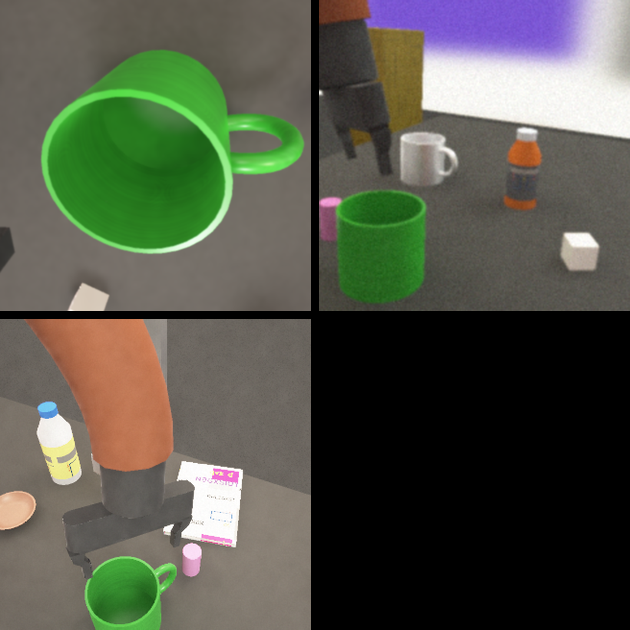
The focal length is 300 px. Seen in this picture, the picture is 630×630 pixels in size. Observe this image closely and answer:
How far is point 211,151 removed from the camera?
21.0 centimetres

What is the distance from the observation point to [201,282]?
11.47 inches

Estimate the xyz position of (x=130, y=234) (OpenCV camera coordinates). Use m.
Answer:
(-0.014, 0.045, 0.169)

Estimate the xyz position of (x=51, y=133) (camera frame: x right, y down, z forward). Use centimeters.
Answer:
(-4.7, -1.0, 13.4)

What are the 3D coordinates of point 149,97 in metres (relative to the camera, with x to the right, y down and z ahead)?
(-0.002, -0.023, 0.117)

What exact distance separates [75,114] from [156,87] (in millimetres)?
52

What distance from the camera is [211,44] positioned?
18.2cm

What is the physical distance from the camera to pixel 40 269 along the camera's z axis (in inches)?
12.85

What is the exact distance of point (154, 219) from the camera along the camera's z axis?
17.9cm

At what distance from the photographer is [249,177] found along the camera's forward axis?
223 mm

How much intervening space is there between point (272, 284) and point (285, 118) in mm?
166

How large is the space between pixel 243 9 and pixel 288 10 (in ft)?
0.082

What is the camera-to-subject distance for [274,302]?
0.286 m

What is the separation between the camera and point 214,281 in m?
0.287

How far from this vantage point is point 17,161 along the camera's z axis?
257 mm
